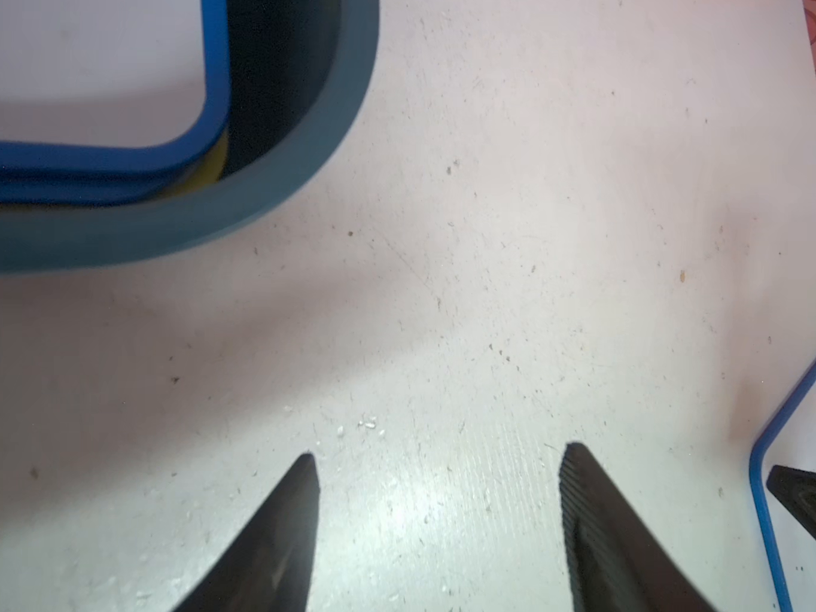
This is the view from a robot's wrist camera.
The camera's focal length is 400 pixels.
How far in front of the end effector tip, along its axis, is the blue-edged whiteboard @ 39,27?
~3.2 centimetres.
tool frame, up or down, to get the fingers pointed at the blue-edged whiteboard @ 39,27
Up.
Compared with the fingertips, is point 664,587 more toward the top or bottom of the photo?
Bottom.
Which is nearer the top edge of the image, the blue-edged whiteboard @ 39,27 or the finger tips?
The blue-edged whiteboard @ 39,27.
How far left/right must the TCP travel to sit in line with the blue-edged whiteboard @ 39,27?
8.0 centimetres left.
